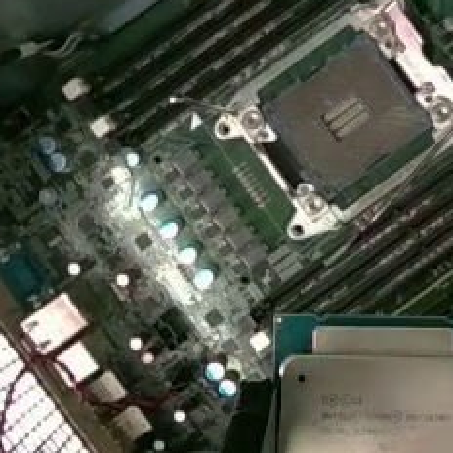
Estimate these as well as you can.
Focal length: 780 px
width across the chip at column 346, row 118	0.061 metres
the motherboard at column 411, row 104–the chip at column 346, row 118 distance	0.029 metres
